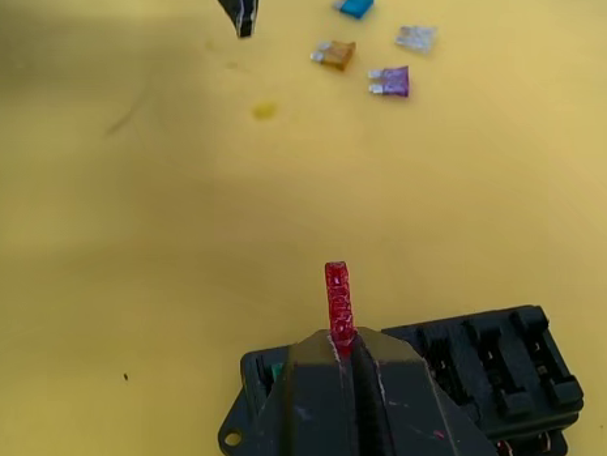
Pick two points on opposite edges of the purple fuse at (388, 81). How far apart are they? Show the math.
Actual size ≈ 1.6 cm
Edges: (372, 81), (407, 81)
Size in the image = 407 − 372 = 35 px
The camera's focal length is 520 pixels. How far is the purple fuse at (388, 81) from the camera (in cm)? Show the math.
Distance = focal length × actual size / size in the image = 520 × 1.6 / 35 = 23.8 cm
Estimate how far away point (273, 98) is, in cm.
23.2
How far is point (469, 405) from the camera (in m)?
0.145
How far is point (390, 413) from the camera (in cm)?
6.8
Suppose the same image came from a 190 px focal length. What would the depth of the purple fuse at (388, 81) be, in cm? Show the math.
Distance = focal length × actual size / size in the image = 190 × 1.6 / 35 = 8.7 cm
